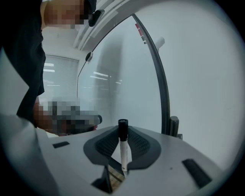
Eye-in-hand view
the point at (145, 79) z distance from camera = 0.157 m
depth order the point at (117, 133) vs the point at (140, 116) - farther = the point at (140, 116)
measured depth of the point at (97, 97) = 0.348 m
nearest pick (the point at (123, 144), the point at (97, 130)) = the point at (97, 130)
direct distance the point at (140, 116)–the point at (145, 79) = 0.114 m
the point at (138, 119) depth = 0.175 m
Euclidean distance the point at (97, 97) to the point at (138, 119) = 0.282 m
